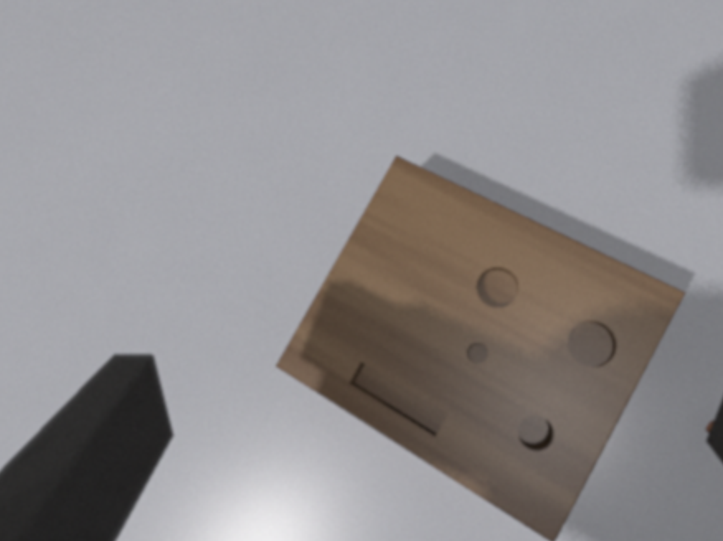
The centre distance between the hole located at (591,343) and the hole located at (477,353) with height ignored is 2.8 cm.
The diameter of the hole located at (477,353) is 0.5 cm.
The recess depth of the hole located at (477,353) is 0.8 cm.
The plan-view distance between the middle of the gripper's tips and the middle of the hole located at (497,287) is 2.9 cm.
